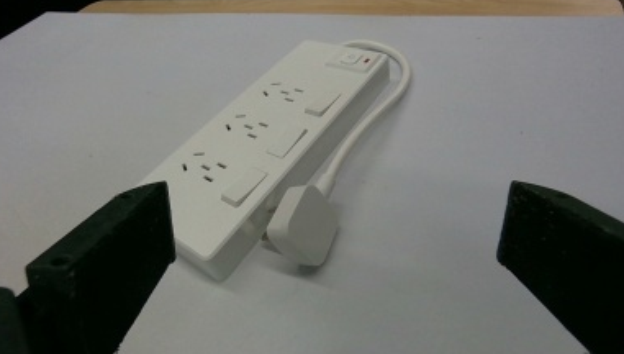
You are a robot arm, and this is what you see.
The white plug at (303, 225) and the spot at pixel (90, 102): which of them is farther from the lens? spot at pixel (90, 102)
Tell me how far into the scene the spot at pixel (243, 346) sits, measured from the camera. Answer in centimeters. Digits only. 17.7
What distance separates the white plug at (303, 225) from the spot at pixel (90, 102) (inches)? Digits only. 11.9
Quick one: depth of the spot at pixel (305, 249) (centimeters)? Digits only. 18.5
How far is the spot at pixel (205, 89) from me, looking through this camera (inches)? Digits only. 13.4
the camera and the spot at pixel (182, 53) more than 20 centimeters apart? Yes.
